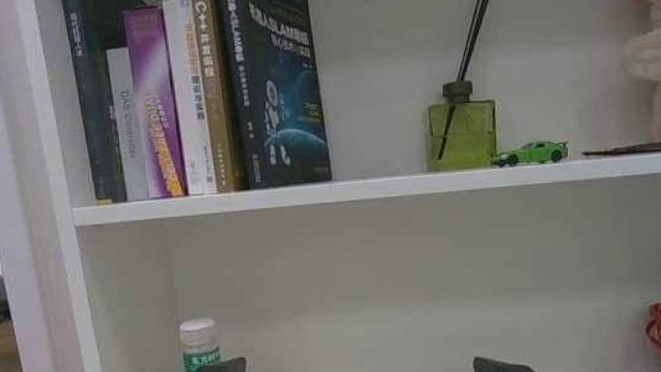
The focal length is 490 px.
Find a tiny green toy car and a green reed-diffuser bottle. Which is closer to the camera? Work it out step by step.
Tiny green toy car: pixel (541, 151), depth ≈ 45.5 cm
Green reed-diffuser bottle: pixel (461, 124), depth ≈ 66.2 cm
Compare the depths: 45.5 < 66.2
Answer: tiny green toy car
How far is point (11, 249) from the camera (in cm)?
73.9
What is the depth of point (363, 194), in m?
0.442
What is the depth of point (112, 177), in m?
0.545
